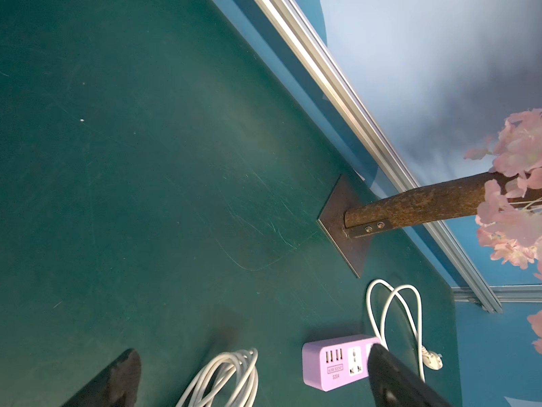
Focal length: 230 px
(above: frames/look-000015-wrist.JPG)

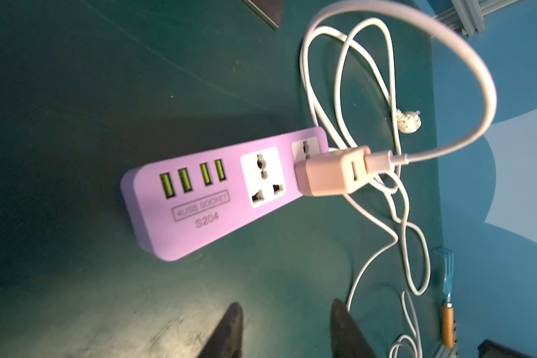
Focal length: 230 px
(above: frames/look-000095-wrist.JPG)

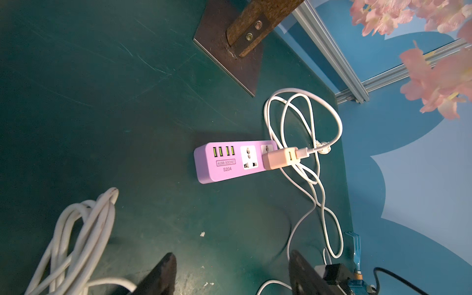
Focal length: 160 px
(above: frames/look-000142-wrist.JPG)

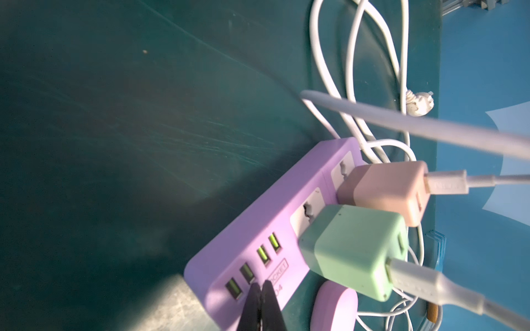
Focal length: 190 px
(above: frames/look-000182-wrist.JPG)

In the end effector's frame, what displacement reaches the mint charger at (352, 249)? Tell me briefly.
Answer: The mint charger at (352, 249) is 4.8 cm to the right, 1.4 cm up and 0.9 cm forward.
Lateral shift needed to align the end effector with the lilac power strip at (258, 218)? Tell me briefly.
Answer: That's 0.2 cm to the left.
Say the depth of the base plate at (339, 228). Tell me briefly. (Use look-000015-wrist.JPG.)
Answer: Its depth is about 41.5 cm.
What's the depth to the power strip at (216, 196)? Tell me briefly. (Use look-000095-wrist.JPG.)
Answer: 13.8 cm from the camera.
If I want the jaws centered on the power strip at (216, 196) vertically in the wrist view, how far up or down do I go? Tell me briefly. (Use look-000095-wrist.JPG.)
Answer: Move 1.5 cm up.
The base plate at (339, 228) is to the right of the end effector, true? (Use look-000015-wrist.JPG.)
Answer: Yes
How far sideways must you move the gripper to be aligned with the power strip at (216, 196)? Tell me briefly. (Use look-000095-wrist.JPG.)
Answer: Close to 4.1 cm to the left.
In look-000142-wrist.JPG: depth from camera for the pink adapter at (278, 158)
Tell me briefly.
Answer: Maybe 24.8 cm.
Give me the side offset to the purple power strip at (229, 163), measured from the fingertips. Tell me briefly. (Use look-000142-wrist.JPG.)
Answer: 0.4 cm to the left or so.
